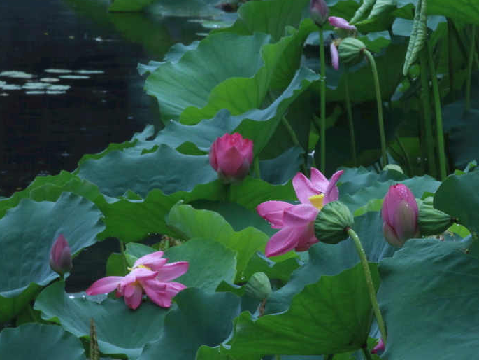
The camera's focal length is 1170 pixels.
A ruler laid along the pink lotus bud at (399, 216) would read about 11 centimeters.
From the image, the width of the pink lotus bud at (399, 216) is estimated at 6 centimeters.
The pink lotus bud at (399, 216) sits 200 centimeters from the camera.
